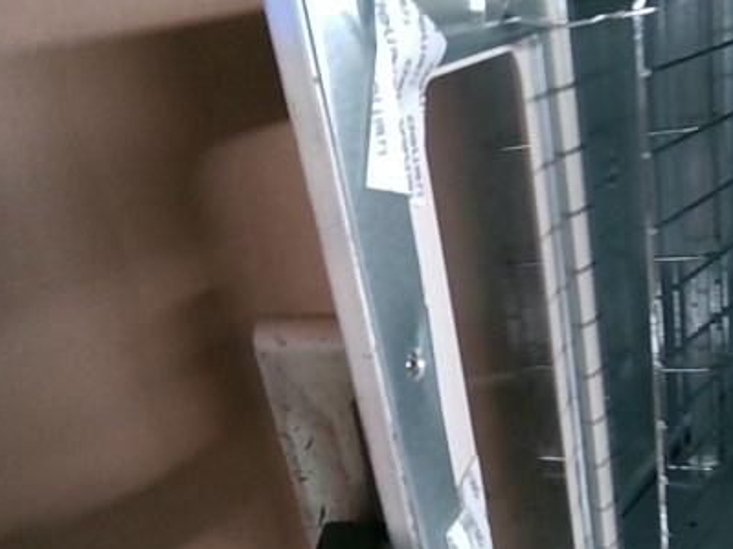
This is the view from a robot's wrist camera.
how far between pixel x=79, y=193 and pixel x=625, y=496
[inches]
10.6 in
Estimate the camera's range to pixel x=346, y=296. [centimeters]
13.9 cm
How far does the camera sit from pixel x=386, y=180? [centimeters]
14.9 cm
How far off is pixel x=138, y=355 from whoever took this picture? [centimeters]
20.1 cm
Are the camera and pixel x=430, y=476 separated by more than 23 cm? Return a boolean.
false
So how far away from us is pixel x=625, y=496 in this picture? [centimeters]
32.2 cm
